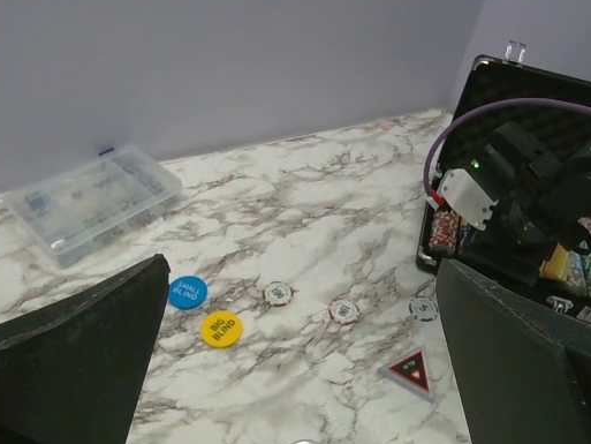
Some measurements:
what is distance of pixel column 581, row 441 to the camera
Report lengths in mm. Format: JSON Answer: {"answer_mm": 67}
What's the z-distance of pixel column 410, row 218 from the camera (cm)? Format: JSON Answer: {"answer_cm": 73.7}
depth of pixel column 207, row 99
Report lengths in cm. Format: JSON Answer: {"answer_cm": 74.5}
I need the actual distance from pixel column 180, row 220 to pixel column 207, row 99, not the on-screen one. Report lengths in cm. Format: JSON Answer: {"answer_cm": 20.9}
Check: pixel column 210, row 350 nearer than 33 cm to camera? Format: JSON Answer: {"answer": false}
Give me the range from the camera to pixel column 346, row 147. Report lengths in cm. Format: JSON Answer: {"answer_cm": 86.8}
